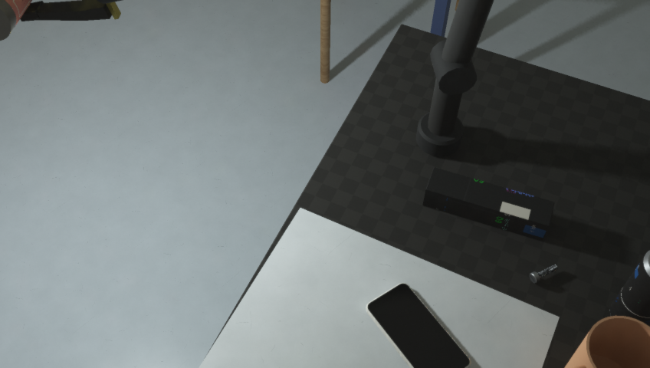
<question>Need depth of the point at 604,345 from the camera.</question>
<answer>About 919 millimeters.</answer>
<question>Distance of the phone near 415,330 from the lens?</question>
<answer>It's roughly 956 millimeters from the lens.</answer>
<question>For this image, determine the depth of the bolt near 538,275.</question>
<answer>About 998 millimeters.</answer>
